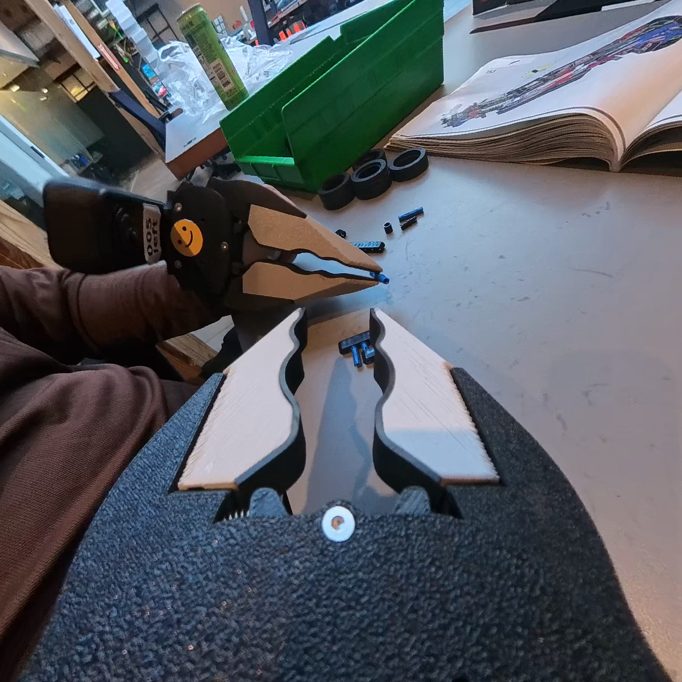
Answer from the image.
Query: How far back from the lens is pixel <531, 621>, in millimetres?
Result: 41 mm.
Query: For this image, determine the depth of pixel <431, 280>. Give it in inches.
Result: 8.8 in.
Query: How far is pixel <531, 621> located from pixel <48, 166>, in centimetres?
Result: 539.5 cm.
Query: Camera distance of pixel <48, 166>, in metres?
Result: 3.466 m.
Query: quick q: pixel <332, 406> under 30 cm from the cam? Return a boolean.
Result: True
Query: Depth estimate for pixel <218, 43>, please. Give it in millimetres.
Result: 542 mm.
